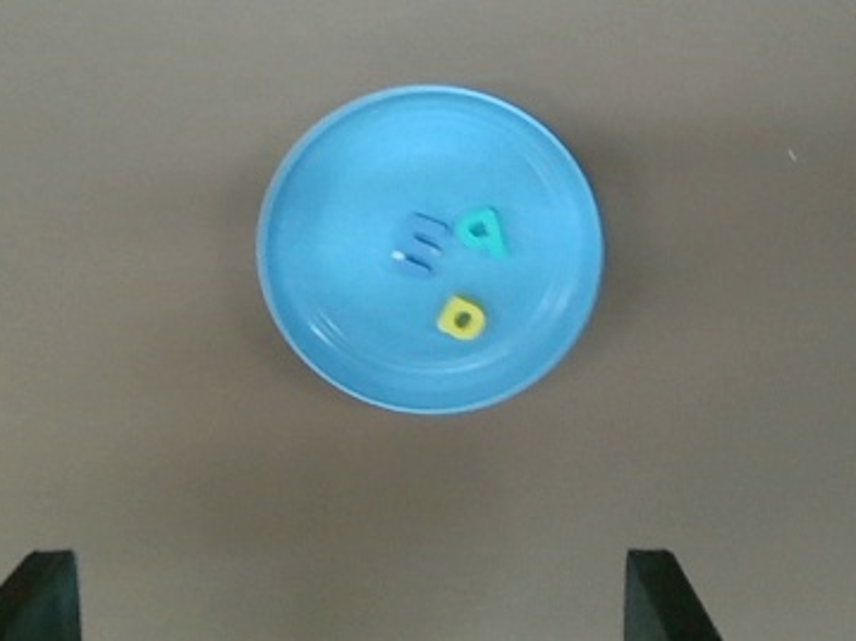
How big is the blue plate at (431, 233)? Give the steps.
Real size ≈ 19.7 cm
Edge pixels: (259, 249), (601, 249)
Size in pixels = 601 - 259 = 342 px
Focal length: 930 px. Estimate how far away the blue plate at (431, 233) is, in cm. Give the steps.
Depth = focal length * real size / size in pixels = 930 * 19.7 / 342 = 53.6 cm
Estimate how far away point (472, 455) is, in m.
0.593
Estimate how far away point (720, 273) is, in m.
0.559
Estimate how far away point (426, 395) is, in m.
0.561
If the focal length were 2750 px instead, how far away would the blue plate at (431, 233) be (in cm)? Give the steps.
Depth = focal length * real size / size in pixels = 2750 * 19.7 / 342 = 158.4 cm
